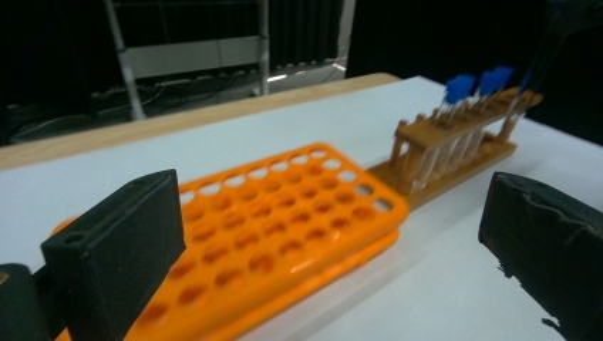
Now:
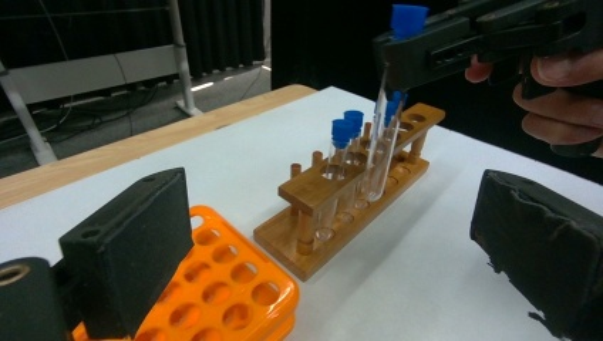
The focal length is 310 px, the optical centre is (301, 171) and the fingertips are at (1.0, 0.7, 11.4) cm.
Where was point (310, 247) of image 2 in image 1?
[409, 189]
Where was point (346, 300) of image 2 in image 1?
[437, 236]
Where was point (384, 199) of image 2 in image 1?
[473, 167]
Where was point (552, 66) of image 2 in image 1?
out of view
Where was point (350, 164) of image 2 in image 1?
[455, 123]
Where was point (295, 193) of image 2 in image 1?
[411, 133]
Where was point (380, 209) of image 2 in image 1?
[468, 176]
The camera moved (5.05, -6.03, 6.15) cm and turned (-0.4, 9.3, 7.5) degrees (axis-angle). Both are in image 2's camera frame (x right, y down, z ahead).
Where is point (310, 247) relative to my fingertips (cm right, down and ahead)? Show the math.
Same point in image 1: (409, 189)
Lens distortion: small
With the camera's turn undone = (409, 189) rotated by (0.4, -9.3, -7.5) degrees = (356, 176)
Disparity in y = 176 - 247 = -71 px
Pixels from centre = 176 - 171 = 5 px
Depth = (focal length * move down - pixels from centre * move ahead) / disparity = (310 * (-6.03) - 5 * 6.15) / (-71) = (-1869.3 - 30.75) / (-71) = -1900.05 / (-71) = 26.8 cm
Right of the camera = (x - centre x) * depth / focal length = (310 - 301) * 26.8 / 310 = 0.8 cm
Down from the camera = (y - centre y) * depth / focal length = (247 - 171) * 26.8 / 310 = 6.6 cm
From the fingertips = (right, down, depth) - fingertips = (0.8, 6.6, 26.8) - (1.0, 0.7, 11.4) = (-0.2, 5.9, 15.4) cm
If I closed now, would that point be between the fingertips? no
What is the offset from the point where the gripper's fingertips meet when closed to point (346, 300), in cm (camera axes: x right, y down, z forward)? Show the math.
Same point in image 1: (437, 236)
Lens distortion: small
With the camera's turn undone = (437, 236) rotated by (0.4, -9.3, -7.5) degrees = (387, 216)
Disparity in y = 216 - 300 = -84 px
Pixels from centre = 216 - 171 = 45 px
Depth = (focal length * move down - pixels from centre * move ahead) / disparity = (310 * (-6.03) - 45 * 6.15) / (-84) = (-1869.3 - 276.75) / (-84) = -2146.05 / (-84) = 25.5 cm
Right of the camera = (x - centre x) * depth / focal length = (346 - 301) * 25.5 / 310 = 3.7 cm
Down from the camera = (y - centre y) * depth / focal length = (300 - 171) * 25.5 / 310 = 10.6 cm
From the fingertips = (right, down, depth) - fingertips = (3.7, 10.6, 25.5) - (1.0, 0.7, 11.4) = (2.7, 9.9, 14.1) cm
If I closed now, would that point be between the fingertips? no
